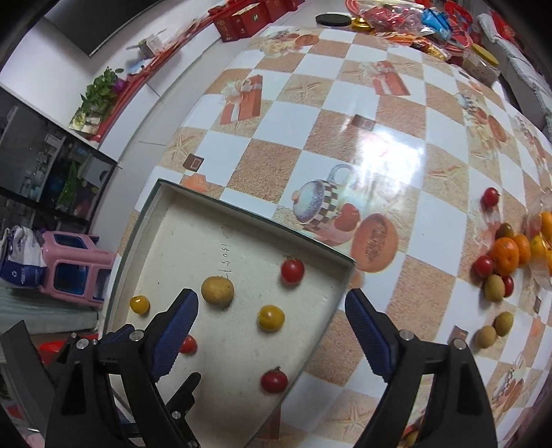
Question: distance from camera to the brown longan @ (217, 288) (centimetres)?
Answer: 16 centimetres

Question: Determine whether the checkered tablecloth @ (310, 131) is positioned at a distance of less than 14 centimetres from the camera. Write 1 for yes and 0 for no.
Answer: 0

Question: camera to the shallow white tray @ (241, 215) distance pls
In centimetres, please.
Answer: 18 centimetres

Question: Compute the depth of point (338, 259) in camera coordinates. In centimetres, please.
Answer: 15 centimetres

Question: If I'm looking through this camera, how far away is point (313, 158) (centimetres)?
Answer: 20 centimetres

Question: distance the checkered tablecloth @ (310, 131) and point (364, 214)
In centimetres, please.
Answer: 11 centimetres

